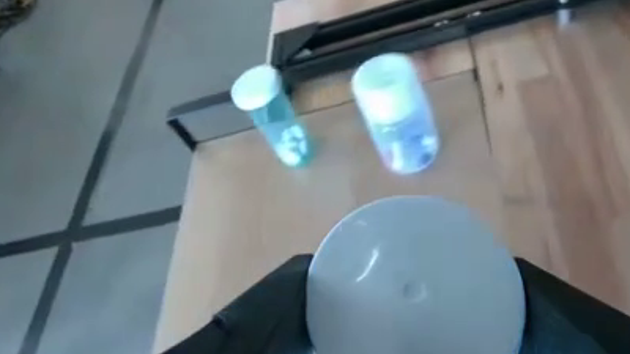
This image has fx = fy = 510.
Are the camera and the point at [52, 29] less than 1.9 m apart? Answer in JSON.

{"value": false}

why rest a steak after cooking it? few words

So it keeps more of its juices.

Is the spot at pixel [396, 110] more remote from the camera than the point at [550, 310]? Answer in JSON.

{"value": true}

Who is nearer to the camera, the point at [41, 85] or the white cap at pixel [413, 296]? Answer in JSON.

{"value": "white cap at pixel [413, 296]"}

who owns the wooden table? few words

Can't tell from the photo.

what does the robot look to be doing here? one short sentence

It seems to be moving over a wooden surface, perhaps to handle the items on it.

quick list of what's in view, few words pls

two bluish pale-topped containers, rounded whitish object, black gripper parts, wooden surface, dark frame, grey tiled floor

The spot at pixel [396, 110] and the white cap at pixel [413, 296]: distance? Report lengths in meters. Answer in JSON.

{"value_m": 0.17}

